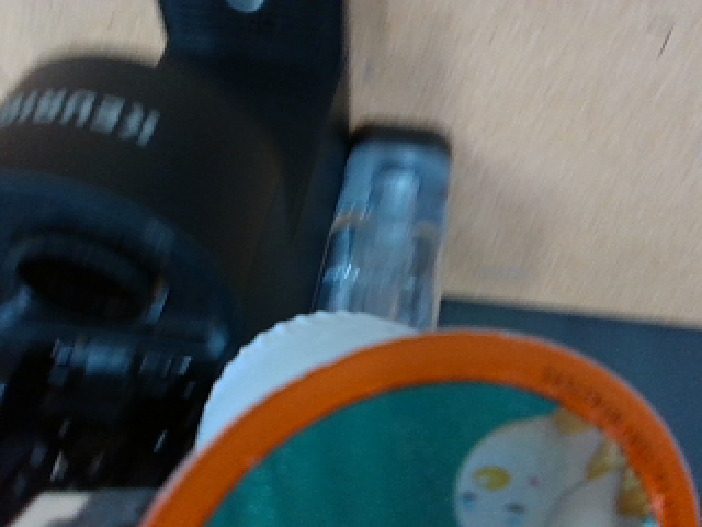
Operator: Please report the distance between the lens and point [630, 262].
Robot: 58.4 centimetres
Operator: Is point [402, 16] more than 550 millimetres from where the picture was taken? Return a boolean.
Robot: False
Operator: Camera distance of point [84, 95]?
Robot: 23.4 centimetres
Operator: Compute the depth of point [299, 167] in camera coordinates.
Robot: 37.5 centimetres
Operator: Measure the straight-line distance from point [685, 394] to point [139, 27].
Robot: 54.0 centimetres
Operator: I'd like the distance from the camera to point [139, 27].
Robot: 47.4 centimetres
